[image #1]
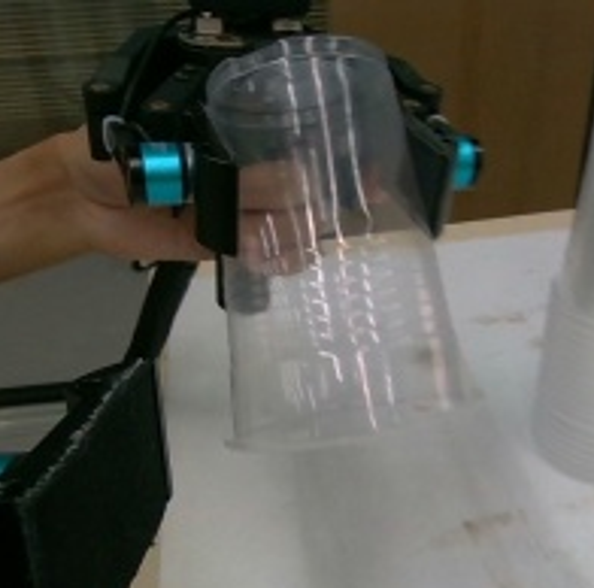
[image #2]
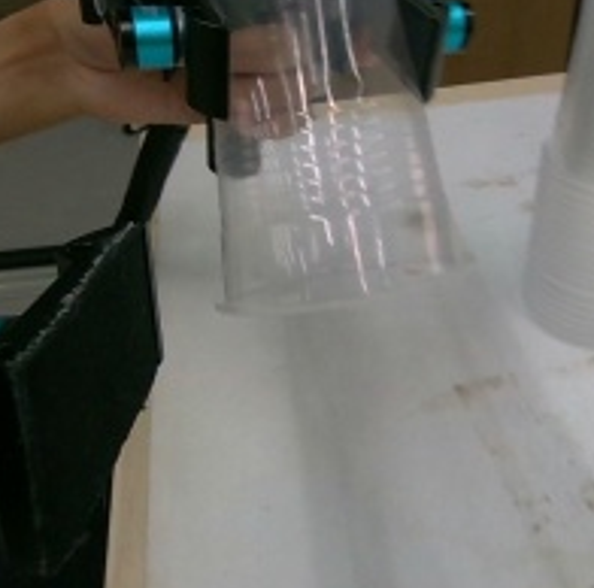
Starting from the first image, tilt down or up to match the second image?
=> Down.
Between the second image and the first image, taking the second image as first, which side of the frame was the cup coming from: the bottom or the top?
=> The top.
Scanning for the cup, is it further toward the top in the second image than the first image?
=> Yes.
